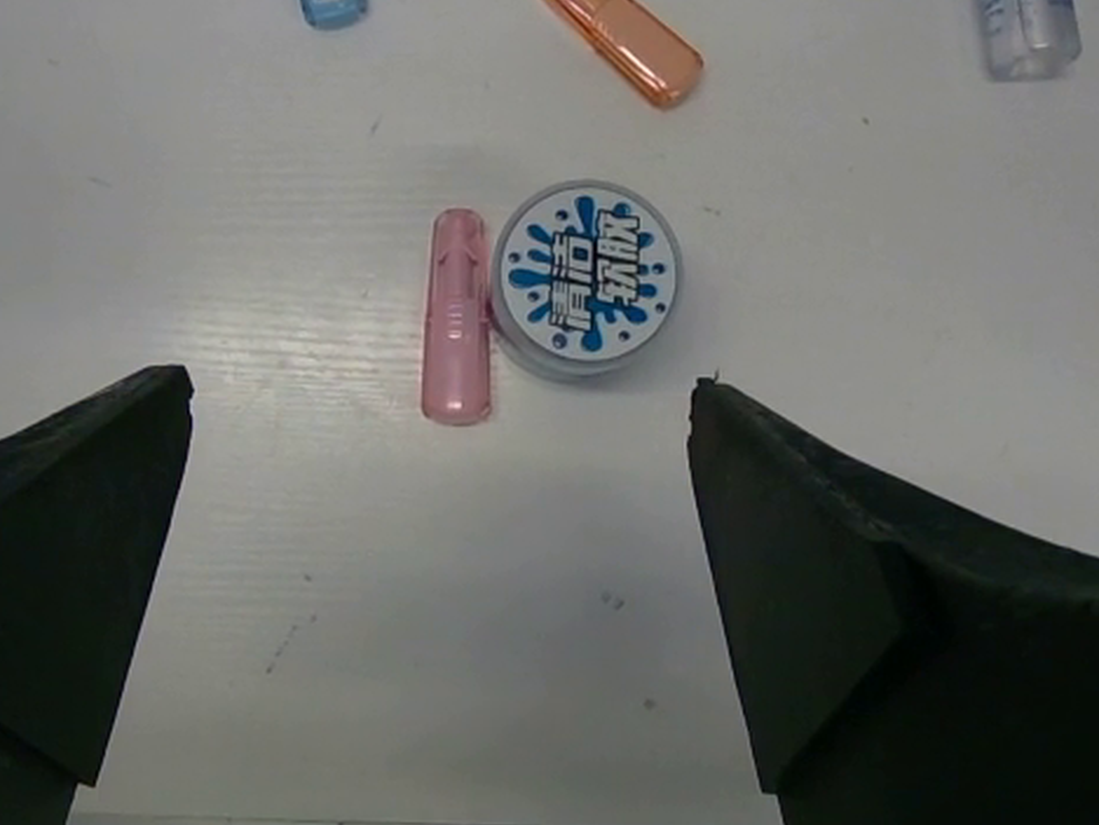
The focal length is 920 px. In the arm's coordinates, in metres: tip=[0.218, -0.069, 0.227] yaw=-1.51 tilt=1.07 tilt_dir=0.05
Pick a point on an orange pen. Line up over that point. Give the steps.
Orange pen: at (645, 50)
Where the gripper would land: (441, 438)
Error right in the picture: about 0.080 m
Error up in the picture: about 0.156 m
Picture right, in the arm's axes = (cos(yaw), sin(yaw)) = (cos(-1.51), sin(-1.51)) = (0.061, -0.998)
Picture up, in the arm's axes = (-sin(yaw), cos(yaw)) = (0.998, 0.061)
Move = error right * picture right + error up * picture up = 0.080 * (0.061, -0.998) + 0.156 * (0.998, 0.061) = (0.161, -0.070) m
New position = tip + move = (0.218, -0.069) + (0.161, -0.070) = (0.379, -0.139) m
Distance to move = sqrt(0.161^2 + (-0.070)^2) = 0.176 m
Lined up already (within 0.02 m)? 0.176 >= 0.02, so no
